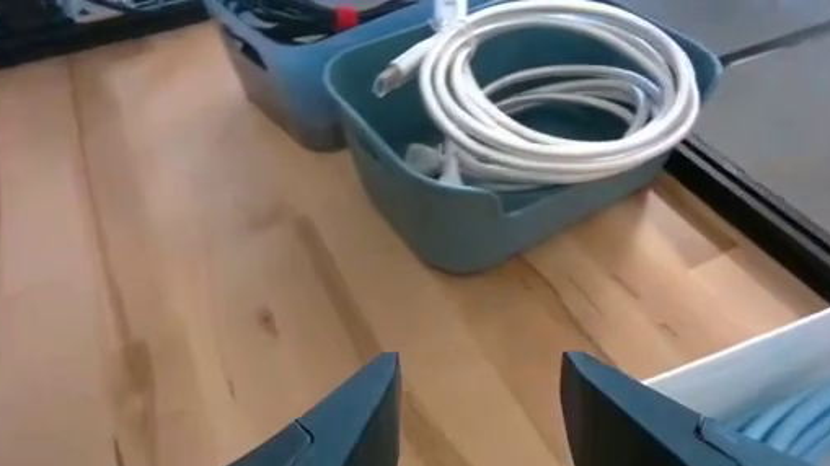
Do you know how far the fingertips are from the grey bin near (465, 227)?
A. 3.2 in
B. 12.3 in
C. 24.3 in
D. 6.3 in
D. 6.3 in
